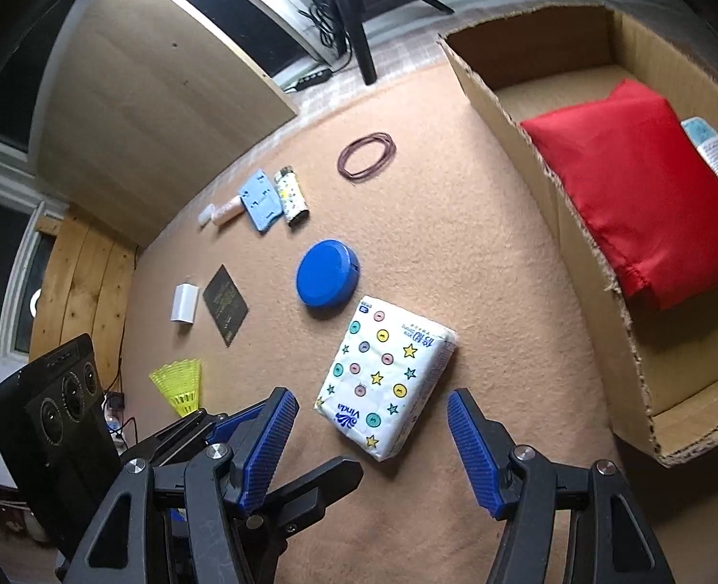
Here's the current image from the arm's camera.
(1) Which one is more distant from the lens: pixel (457, 165) or pixel (562, 488)?
Solution: Pixel (457, 165)
(2) Which is nearest the camera out of pixel (445, 143) and pixel (537, 454)?
Solution: Pixel (537, 454)
(3) Pick the nearer of pixel (491, 502) and pixel (310, 167).
Solution: Pixel (491, 502)
(4) Tell me the distance between the camera and pixel (169, 281). Answer in centimetres.
Solution: 43cm
(5) Please estimate how far pixel (457, 165) lies from pixel (562, 488). Answer in centimetres.
Solution: 19cm
(6) Based on this photo, what's the distance between pixel (310, 167) and pixel (169, 281)? Answer in centimetres.
Solution: 32cm
